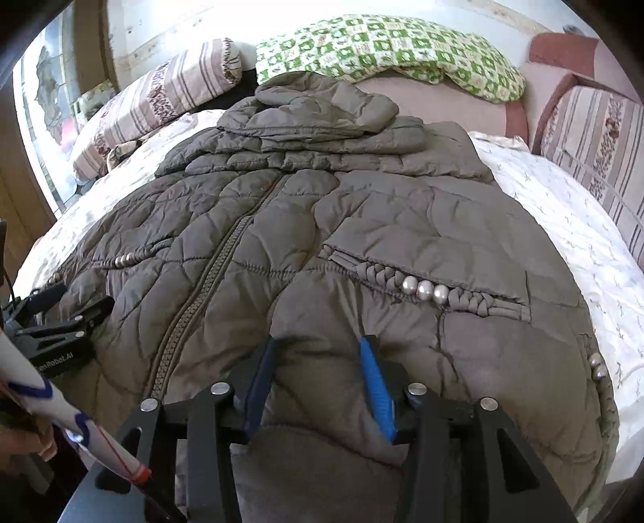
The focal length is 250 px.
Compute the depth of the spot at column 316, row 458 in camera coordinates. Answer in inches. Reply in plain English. The camera is separated from the spot at column 316, row 458 by 3.2in.
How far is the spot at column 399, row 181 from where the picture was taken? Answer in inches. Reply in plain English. From where the picture was taken, the spot at column 399, row 181 is about 8.7in away.
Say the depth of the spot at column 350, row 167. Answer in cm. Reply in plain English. The camera is separated from the spot at column 350, row 167 by 26.0cm.
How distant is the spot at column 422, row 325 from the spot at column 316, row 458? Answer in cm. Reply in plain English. distance from the spot at column 316, row 458 to the spot at column 422, row 325 is roughly 8.2cm
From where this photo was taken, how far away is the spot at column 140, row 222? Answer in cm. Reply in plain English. The depth of the spot at column 140, row 222 is 22.3cm.
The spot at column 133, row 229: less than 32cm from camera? yes
